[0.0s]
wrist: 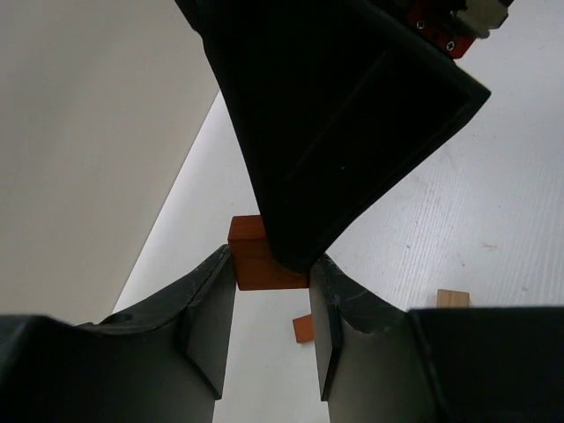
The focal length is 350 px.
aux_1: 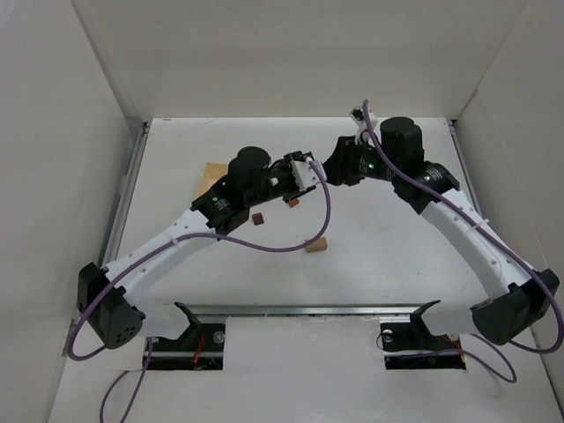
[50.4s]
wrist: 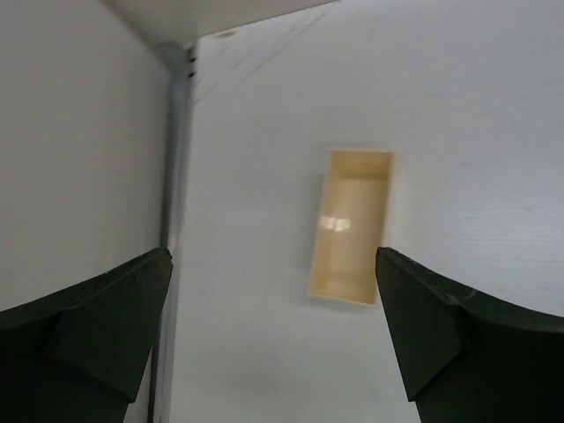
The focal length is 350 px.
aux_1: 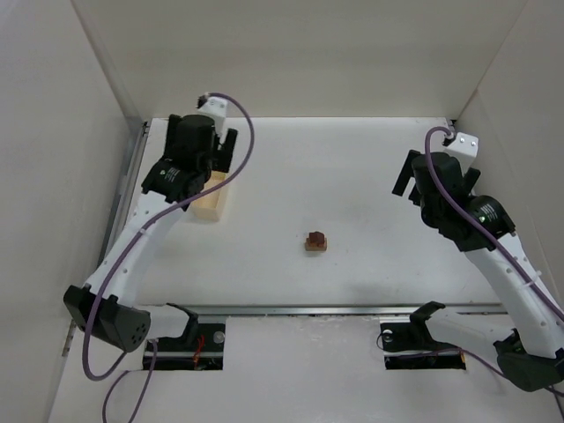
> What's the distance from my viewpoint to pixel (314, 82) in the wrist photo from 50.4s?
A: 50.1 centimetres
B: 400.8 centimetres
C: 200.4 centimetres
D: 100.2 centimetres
A
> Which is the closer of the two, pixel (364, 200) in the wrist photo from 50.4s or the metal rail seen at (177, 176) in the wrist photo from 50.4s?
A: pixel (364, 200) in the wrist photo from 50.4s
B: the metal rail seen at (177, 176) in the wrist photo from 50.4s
A
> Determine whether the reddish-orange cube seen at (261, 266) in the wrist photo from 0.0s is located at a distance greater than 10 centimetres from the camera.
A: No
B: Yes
B
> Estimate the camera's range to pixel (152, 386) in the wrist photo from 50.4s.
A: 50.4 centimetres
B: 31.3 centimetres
A
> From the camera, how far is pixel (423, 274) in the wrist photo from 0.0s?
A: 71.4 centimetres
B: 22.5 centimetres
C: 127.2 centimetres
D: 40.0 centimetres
D
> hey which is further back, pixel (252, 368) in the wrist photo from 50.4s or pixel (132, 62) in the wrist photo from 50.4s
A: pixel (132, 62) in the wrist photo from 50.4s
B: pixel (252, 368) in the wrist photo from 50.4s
A
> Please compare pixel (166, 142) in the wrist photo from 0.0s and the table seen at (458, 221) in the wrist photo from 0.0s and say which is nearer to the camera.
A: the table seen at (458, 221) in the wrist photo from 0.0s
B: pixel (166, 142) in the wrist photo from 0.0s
A
